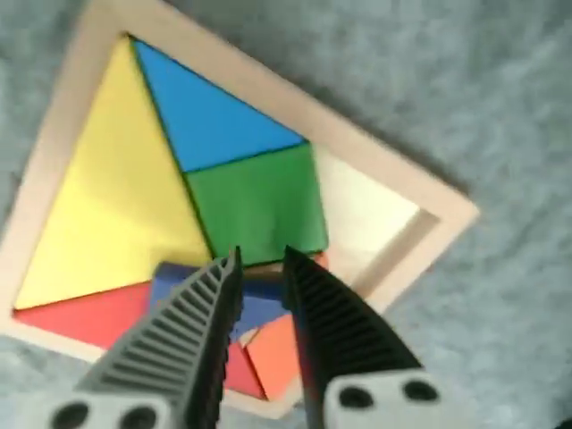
The surface at (71, 364) vs the surface at (281, 193), which is nearer the lens?
Options: the surface at (281, 193) | the surface at (71, 364)
the surface at (281, 193)
What's the distance to the surface at (565, 387) from the camera position?
Options: 0.18 metres | 0.13 metres | 0.09 metres
0.18 metres
Does the camera see the surface at (7, 63) at a greater distance than the tray near (447, 214)?
Options: Yes | No
No
What is the depth value of the surface at (301, 178)?
Options: 0.68 metres | 0.22 metres | 0.12 metres | 0.38 metres
0.12 metres
